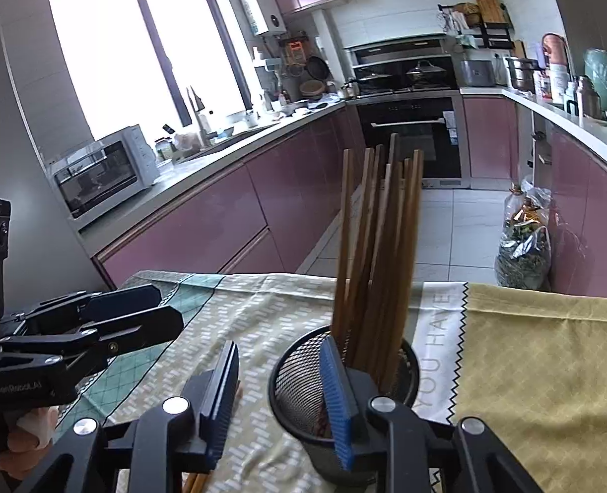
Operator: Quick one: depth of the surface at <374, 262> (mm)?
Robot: 173 millimeters or so.
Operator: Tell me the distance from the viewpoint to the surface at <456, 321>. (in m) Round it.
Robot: The surface at <456, 321> sits about 0.28 meters away.
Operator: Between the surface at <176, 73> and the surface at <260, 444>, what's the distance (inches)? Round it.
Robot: Roughly 84 inches.
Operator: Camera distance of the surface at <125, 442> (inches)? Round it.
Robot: Somewhere near 2 inches.
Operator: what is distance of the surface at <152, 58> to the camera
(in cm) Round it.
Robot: Its depth is about 147 centimeters.
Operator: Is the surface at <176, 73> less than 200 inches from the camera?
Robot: Yes.
